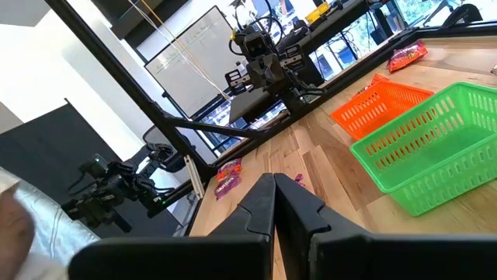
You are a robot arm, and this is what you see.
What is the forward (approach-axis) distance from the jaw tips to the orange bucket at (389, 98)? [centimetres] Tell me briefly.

Roughly 35.3 centimetres.

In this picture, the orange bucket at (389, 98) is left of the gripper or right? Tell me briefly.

Right!

